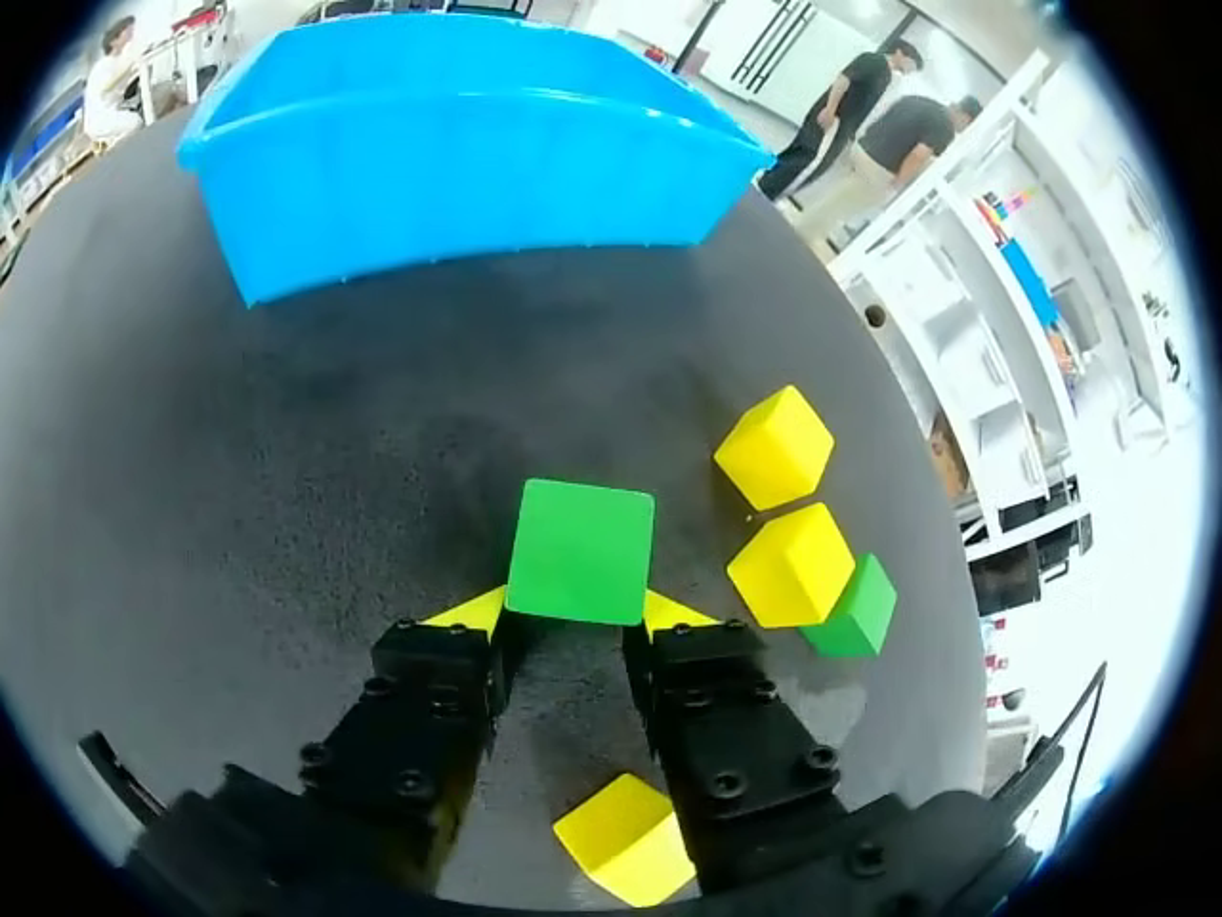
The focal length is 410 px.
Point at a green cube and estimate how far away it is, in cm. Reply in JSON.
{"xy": [583, 545], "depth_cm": 8.3}
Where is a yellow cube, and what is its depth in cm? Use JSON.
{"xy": [791, 572], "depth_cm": 10.3}
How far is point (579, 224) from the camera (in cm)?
14.7
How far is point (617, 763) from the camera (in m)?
0.088
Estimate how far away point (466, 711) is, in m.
0.057
